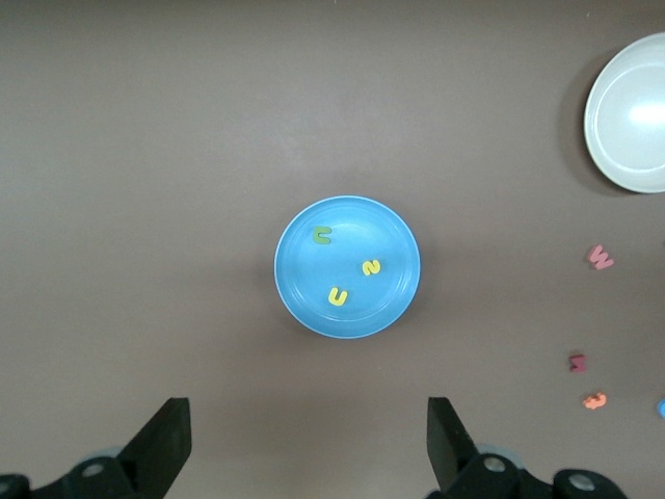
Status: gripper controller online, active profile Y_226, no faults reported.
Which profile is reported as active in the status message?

The active profile is Y_226.

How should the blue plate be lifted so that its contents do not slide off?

Grip the rim and keep it level.

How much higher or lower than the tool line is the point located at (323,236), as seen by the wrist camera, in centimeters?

5.2 centimeters up

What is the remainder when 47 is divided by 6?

The remainder is 5.

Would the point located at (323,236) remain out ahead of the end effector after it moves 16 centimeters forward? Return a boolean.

true

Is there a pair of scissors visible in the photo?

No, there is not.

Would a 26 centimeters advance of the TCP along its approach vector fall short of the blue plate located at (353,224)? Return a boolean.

true

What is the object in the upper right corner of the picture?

A white plate

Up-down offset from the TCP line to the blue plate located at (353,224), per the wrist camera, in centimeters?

6.9 centimeters up

